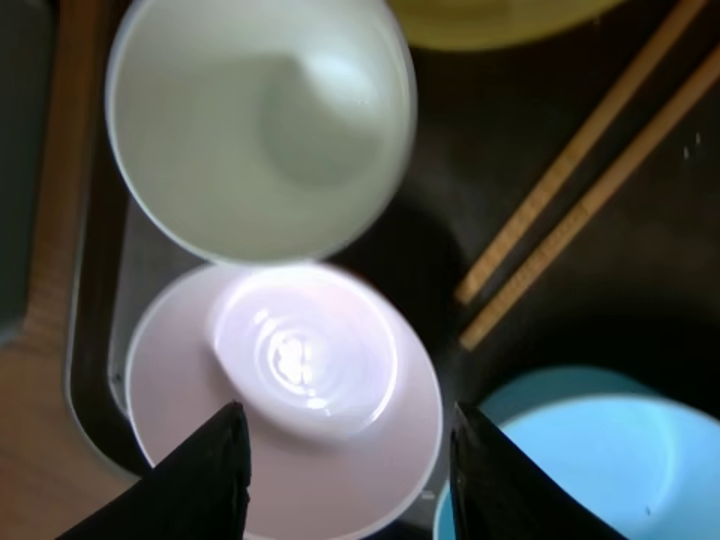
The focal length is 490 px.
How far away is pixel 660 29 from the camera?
0.573 feet

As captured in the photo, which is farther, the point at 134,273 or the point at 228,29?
the point at 134,273

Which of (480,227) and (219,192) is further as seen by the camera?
(480,227)

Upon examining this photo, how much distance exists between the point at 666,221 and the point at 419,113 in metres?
0.105

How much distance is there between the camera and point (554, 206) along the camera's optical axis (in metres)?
0.193

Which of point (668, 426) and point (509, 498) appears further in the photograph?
point (668, 426)

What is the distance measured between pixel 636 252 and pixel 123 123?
0.618 ft

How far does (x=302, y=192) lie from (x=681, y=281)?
0.156 m

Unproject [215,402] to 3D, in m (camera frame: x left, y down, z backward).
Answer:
(0.067, 0.061, -0.223)

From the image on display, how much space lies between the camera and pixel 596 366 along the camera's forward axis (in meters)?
0.209

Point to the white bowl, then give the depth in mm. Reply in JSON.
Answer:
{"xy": [281, 398], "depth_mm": 228}

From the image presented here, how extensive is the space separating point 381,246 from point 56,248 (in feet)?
0.506

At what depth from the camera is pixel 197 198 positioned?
13.9cm

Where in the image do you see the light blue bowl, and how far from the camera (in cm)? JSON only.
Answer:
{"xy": [618, 459], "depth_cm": 21.7}

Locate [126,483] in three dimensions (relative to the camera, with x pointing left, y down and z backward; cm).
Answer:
(12.6, 11.5, -25.7)

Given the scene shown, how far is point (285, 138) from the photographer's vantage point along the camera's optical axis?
19.7 centimetres

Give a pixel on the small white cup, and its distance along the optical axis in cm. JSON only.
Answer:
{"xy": [261, 128], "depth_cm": 19.3}

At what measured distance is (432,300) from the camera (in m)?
0.209

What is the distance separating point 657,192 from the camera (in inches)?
7.46

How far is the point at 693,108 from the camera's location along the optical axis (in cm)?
18.1
